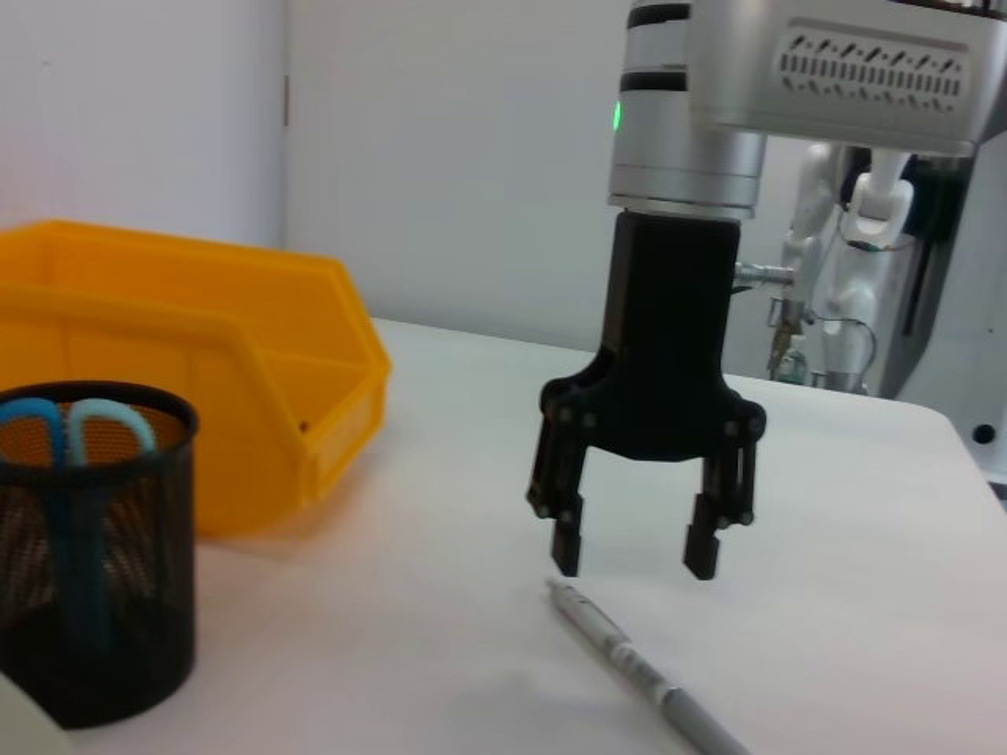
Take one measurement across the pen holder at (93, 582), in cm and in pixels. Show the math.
Actual span ≈ 12.8 cm
Edge pixels: (99, 381), (99, 725)
Apparent span = 725 − 381 = 344 px
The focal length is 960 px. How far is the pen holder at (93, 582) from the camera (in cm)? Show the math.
Depth = focal length × actual span / apparent span = 960 × 12.8 / 344 = 35.7 cm
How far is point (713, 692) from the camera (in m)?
0.401
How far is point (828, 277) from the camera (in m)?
1.881
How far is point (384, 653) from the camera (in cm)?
40.4
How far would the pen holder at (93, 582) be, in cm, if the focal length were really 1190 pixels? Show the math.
Depth = focal length × actual span / apparent span = 1190 × 12.8 / 344 = 44.3 cm
